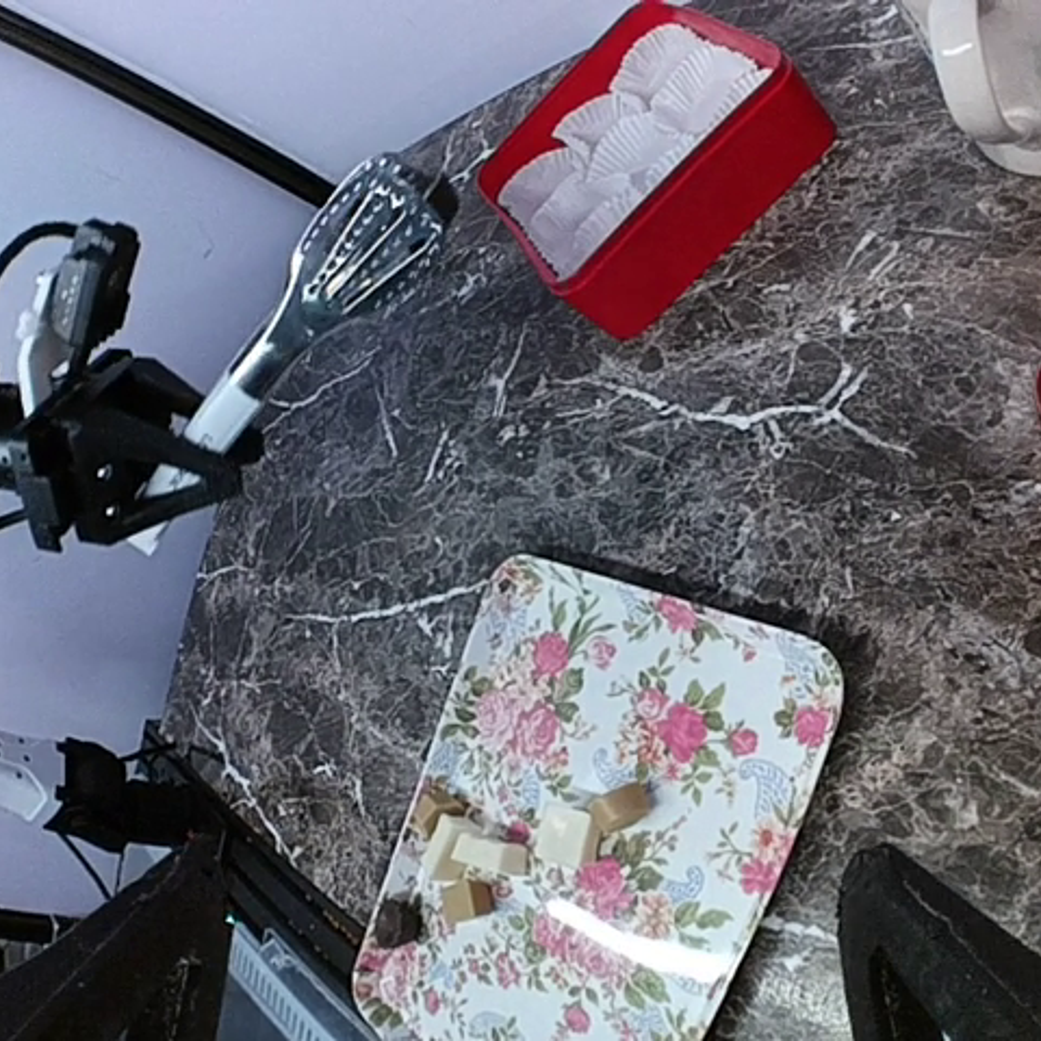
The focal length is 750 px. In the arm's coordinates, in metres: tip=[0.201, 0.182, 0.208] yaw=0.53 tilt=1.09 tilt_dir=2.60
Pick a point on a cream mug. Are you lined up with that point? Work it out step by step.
Cream mug: at (1020, 63)
Going straight down, the gripper lands at: (913, 842)
Gap right in the image: about 0.135 m
Gap up in the image: about 0.246 m
Image right, in the arm's axes = (cos(yaw), sin(yaw)) = (cos(0.53), sin(0.53)) = (0.863, 0.506)
Image up, in the arm's axes = (-sin(yaw), cos(yaw)) = (-0.506, 0.863)
Move = gap right * image right + gap up * image up = 0.135 * (0.863, 0.506) + 0.246 * (-0.506, 0.863) = (-0.008, 0.281) m
Target = tip + move = (0.201, 0.182) + (-0.008, 0.281) = (0.193, 0.463) m
Length of the move = sqrt((-0.008)^2 + 0.281^2) = 0.281 m
Lined up (within 0.02 m)? 0.281 >= 0.02, so no
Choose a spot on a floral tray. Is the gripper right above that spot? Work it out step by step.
Floral tray: at (597, 684)
Going straight down, the gripper lands at: (913, 842)
Gap right in the image: about -0.142 m
Gap up in the image: about 0.088 m
Image right, in the arm's axes = (cos(yaw), sin(yaw)) = (cos(0.53), sin(0.53)) = (0.863, 0.506)
Image up, in the arm's axes = (-sin(yaw), cos(yaw)) = (-0.506, 0.863)
Move = gap right * image right + gap up * image up = -0.142 * (0.863, 0.506) + 0.088 * (-0.506, 0.863) = (-0.167, 0.004) m
Target = tip + move = (0.201, 0.182) + (-0.167, 0.004) = (0.034, 0.186) m
Length of the move = sqrt((-0.167)^2 + 0.004^2) = 0.167 m
Lined up (within 0.02 m)? 0.167 >= 0.02, so no
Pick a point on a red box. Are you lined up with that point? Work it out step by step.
Red box: at (779, 131)
Going straight down, the gripper lands at: (913, 842)
Gap right in the image: about 0.022 m (as if seen from straight overhead; perspective puts the point's pixel left of the landing spot)
Gap up in the image: about 0.330 m
Image right, in the arm's axes = (cos(yaw), sin(yaw)) = (cos(0.53), sin(0.53)) = (0.863, 0.506)
Image up, in the arm's axes = (-sin(yaw), cos(yaw)) = (-0.506, 0.863)
Move = gap right * image right + gap up * image up = 0.022 * (0.863, 0.506) + 0.330 * (-0.506, 0.863) = (-0.148, 0.296) m
Target = tip + move = (0.201, 0.182) + (-0.148, 0.296) = (0.053, 0.478) m
Length of the move = sqrt((-0.148)^2 + 0.296^2) = 0.331 m
Lined up (within 0.02 m)? 0.331 >= 0.02, so no
